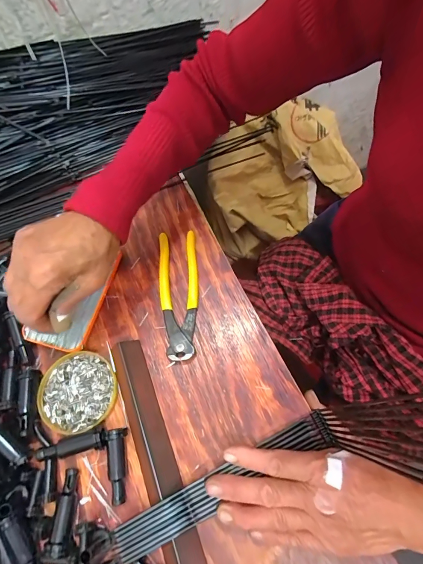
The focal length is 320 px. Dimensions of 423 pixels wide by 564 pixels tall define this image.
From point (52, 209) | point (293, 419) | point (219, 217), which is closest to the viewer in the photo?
point (293, 419)

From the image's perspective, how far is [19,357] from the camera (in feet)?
1.201

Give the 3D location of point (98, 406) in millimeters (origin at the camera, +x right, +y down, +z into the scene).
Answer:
(-122, 134, 345)

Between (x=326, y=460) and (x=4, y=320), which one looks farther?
(x=4, y=320)

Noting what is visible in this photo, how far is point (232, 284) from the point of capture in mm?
402

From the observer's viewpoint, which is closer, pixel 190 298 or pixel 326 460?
pixel 326 460

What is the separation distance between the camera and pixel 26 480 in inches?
12.36

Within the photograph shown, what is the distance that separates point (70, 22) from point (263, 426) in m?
0.678

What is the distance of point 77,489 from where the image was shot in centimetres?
31.9

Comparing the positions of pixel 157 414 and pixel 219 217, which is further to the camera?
pixel 219 217

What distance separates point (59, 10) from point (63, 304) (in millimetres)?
515

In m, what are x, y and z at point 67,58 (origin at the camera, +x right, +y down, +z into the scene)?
(-0.230, -0.357, 0.511)

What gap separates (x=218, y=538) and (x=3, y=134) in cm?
57.7

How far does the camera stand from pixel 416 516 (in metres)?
0.256

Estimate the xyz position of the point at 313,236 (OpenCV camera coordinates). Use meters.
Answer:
(0.187, -0.082, 0.585)

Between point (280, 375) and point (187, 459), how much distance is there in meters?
0.129

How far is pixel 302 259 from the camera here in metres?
0.549

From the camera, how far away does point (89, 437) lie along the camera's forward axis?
0.322m

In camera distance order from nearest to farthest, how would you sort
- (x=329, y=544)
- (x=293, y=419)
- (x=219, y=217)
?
(x=329, y=544), (x=293, y=419), (x=219, y=217)

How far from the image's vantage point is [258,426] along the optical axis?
330 mm

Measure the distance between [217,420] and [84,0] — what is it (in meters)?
0.653

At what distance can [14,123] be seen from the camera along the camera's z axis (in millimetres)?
471

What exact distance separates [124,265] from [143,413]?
181mm
